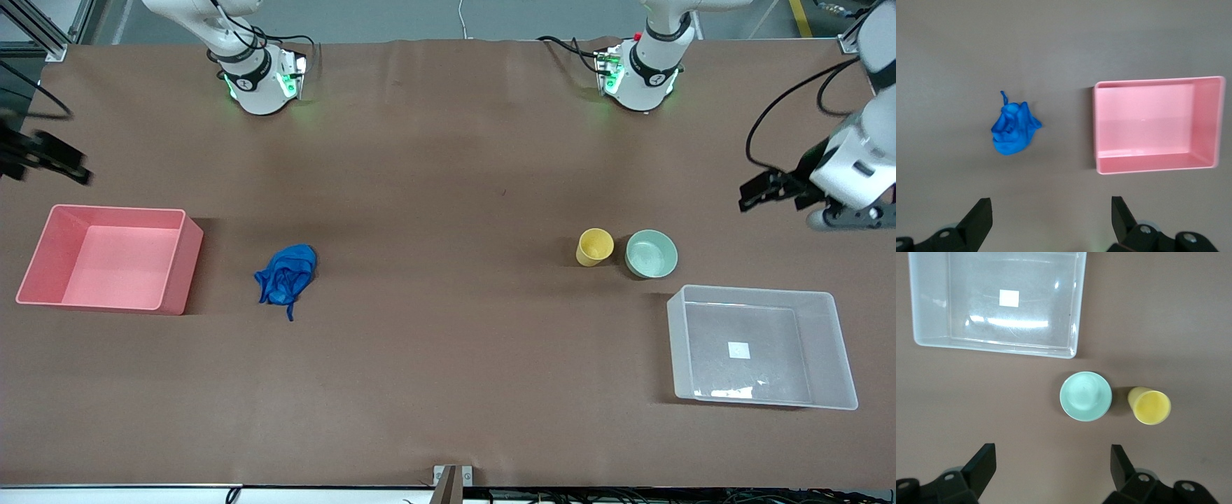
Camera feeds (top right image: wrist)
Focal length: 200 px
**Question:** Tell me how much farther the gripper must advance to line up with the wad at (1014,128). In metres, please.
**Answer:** 0.421 meters.

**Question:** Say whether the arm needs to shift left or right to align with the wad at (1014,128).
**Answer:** Left.

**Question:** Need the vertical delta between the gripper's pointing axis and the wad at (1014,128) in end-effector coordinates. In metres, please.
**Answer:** Up: 0.005 meters.

